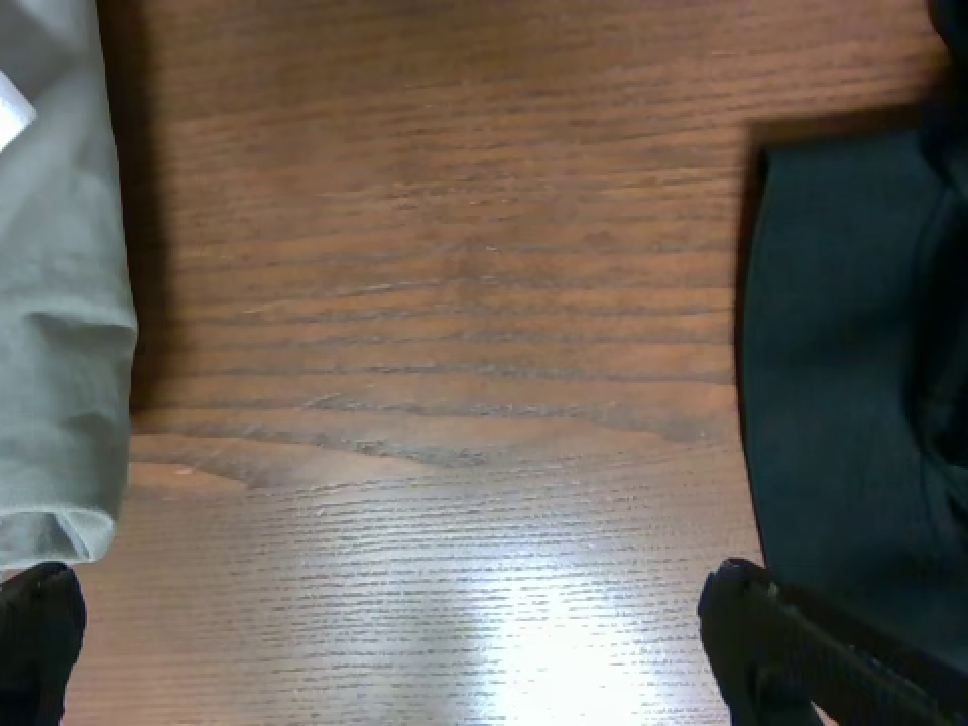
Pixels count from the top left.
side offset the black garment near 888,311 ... Right: 7 inches
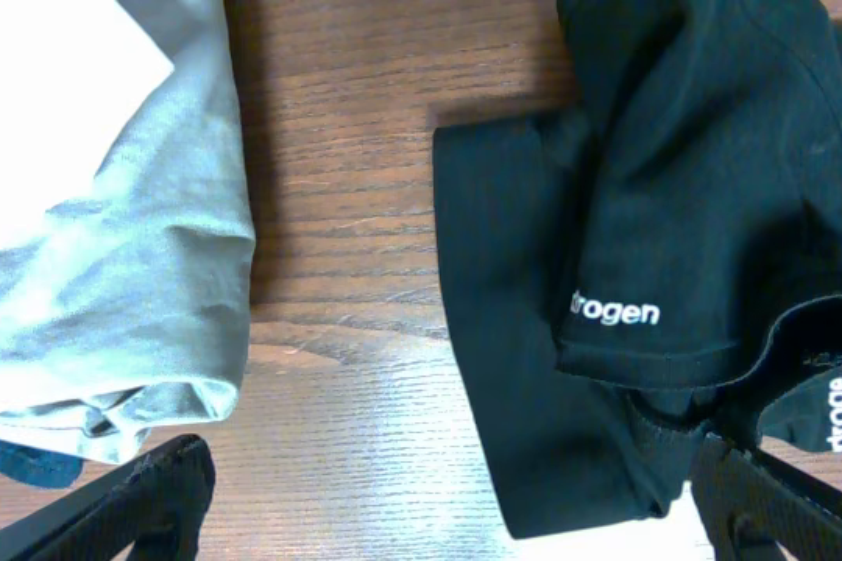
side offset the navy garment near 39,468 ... Left: 8 inches
